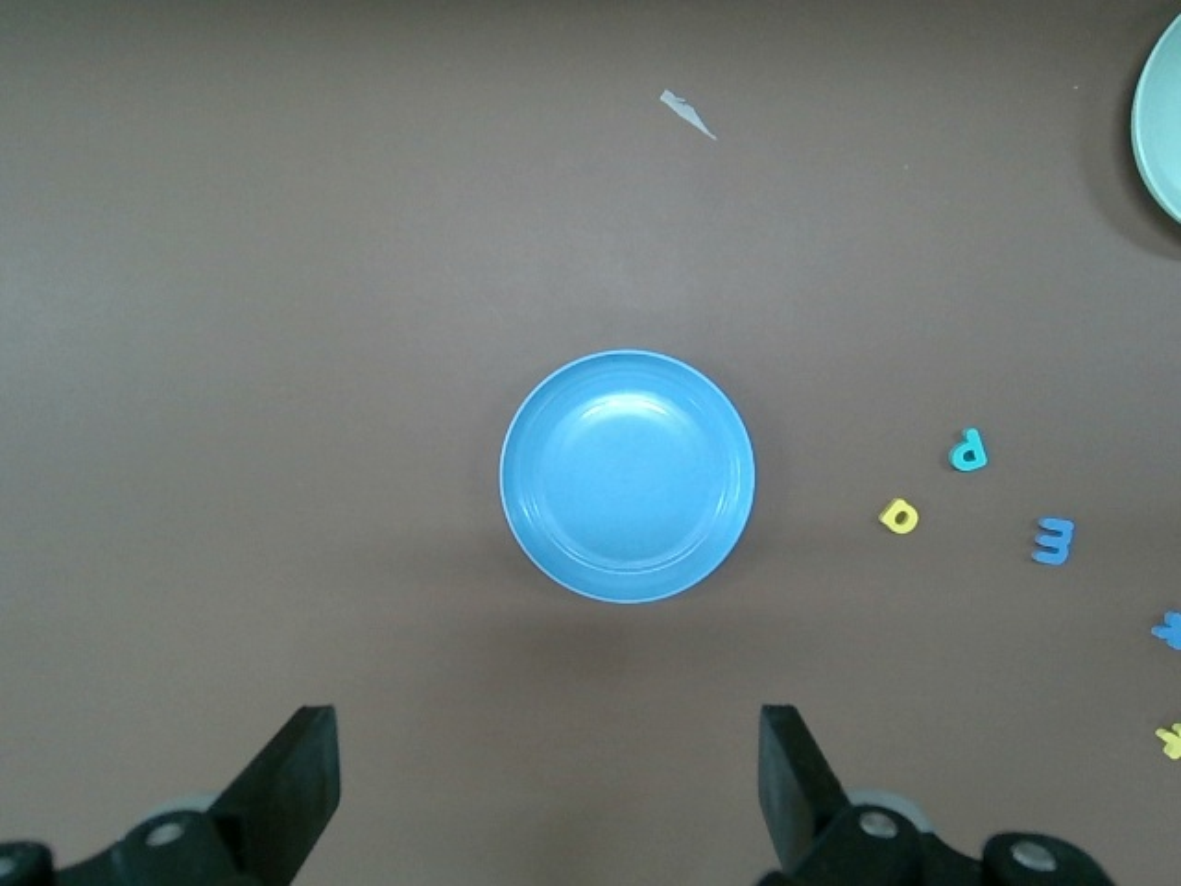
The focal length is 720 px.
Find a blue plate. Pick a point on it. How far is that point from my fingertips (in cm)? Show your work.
Where the fingertips would meet: at (551, 721), depth ≈ 16.4 cm
Blue plate: at (624, 460), depth ≈ 57.2 cm
Forward = object depth − fingertip depth = 57.2 − 16.4 = 40.8 cm
Right of the fingertips ≈ 3.3 cm
Down from the fingertips ≈ -5.5 cm
Total distance = √(forward² + right² + down²) = √(40.8² + 3.3² + (-5.5)²) = 41.3 cm
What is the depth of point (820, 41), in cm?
54.4
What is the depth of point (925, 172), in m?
0.549
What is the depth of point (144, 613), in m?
0.605
